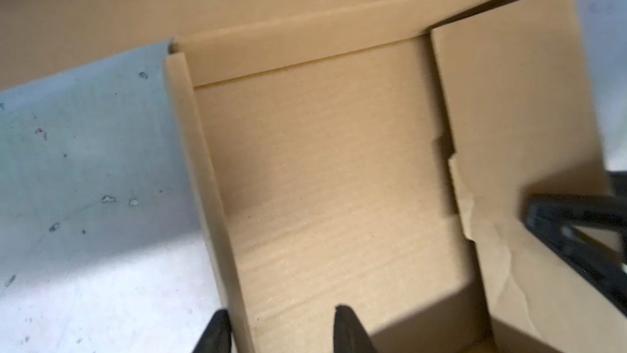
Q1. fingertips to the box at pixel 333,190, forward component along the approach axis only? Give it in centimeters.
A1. 6.5

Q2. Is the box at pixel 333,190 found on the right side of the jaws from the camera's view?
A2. yes

